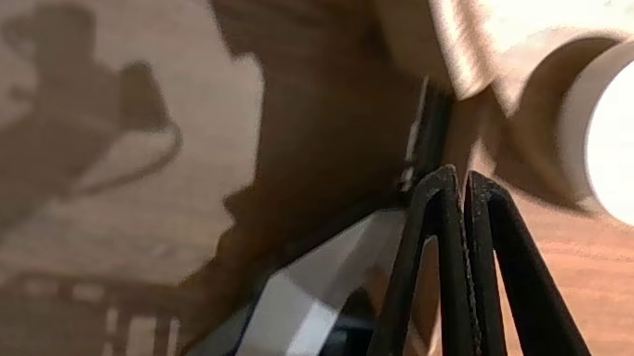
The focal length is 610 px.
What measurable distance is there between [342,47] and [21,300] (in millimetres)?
584

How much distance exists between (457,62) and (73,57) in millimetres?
732

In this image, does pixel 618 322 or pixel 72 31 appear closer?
pixel 618 322

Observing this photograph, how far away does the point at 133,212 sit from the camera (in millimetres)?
916

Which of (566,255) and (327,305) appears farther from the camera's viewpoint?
(327,305)

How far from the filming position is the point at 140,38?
2.880 ft

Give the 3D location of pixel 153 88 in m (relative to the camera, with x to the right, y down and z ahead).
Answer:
(-0.218, -0.121, 0.889)

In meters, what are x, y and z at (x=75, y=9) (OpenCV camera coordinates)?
(-0.309, -0.219, 0.868)

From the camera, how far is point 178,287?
0.943 m

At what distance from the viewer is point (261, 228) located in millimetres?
933

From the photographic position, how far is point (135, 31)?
2.875ft

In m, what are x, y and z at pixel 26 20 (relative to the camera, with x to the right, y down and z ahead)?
(-0.369, -0.202, 0.867)

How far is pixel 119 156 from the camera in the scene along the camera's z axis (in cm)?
90.1

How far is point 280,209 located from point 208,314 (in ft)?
0.645

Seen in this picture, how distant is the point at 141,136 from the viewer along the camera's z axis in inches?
35.35

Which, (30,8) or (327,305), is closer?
(327,305)

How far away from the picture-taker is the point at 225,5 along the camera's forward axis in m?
0.880

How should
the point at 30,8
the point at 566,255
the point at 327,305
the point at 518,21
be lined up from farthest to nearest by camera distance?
the point at 30,8 > the point at 327,305 > the point at 566,255 > the point at 518,21

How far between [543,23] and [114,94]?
731mm

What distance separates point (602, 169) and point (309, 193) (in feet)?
2.328

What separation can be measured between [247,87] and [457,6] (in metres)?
0.664

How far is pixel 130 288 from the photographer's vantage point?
3.079 ft

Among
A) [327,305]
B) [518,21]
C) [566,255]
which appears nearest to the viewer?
[518,21]
